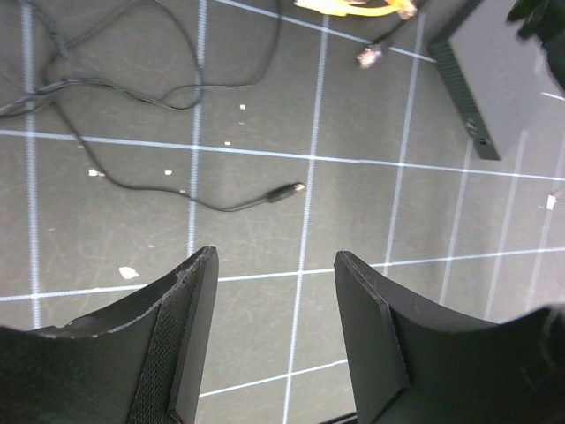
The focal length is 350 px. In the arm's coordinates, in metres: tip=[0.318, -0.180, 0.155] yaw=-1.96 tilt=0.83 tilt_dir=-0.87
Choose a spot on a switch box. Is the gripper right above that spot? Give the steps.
Switch box: at (508, 79)
Spot straight below the gripper: (196, 210)
Error right in the picture ≈ 0.332 m
Error up in the picture ≈ 0.128 m
Picture right, in the arm's axes = (cos(yaw), sin(yaw)) = (cos(-1.96), sin(-1.96)) = (-0.379, -0.925)
Picture up, in the arm's axes = (-sin(yaw), cos(yaw)) = (0.925, -0.379)
Move = error right × picture right + error up × picture up = 0.332 × (-0.379, -0.925) + 0.128 × (0.925, -0.379) = (-0.007, -0.356) m
Goal = tip + move = (0.318, -0.180) + (-0.007, -0.356) = (0.311, -0.536) m
Length of the move = √((-0.007)² + (-0.356)²) = 0.356 m
Lined up (within 0.02 m)? 0.356 ≥ 0.02, so no
